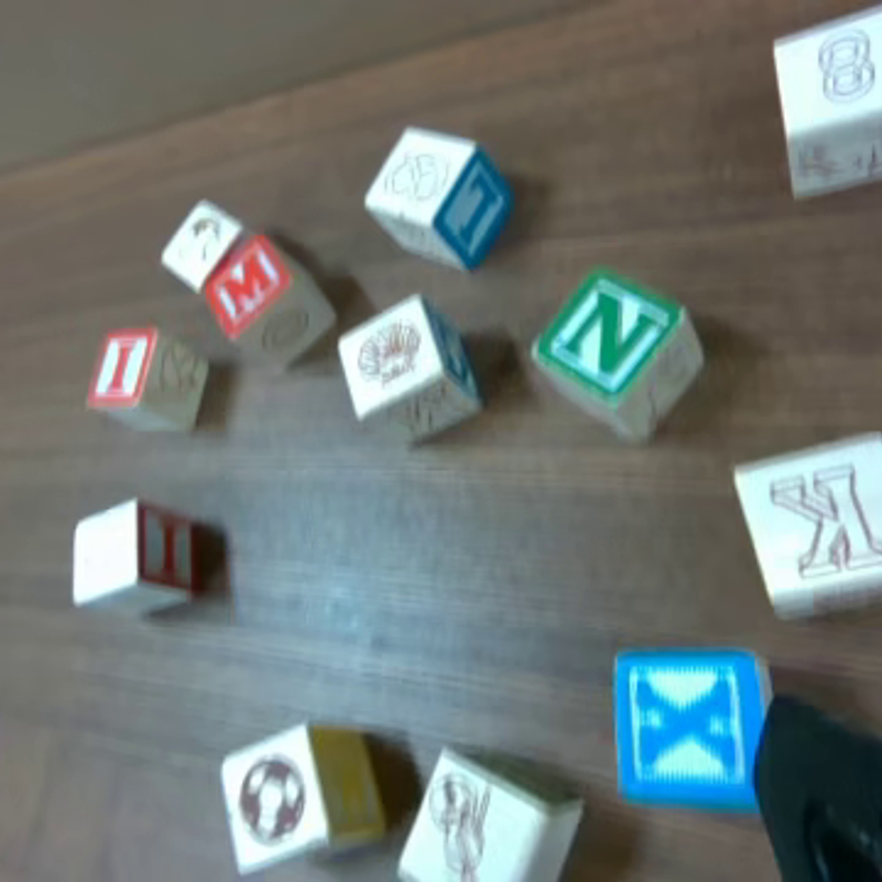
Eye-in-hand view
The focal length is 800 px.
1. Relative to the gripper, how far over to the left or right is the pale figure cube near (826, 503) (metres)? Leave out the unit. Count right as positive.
0.094
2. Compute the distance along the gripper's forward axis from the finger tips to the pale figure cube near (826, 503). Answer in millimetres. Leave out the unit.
73
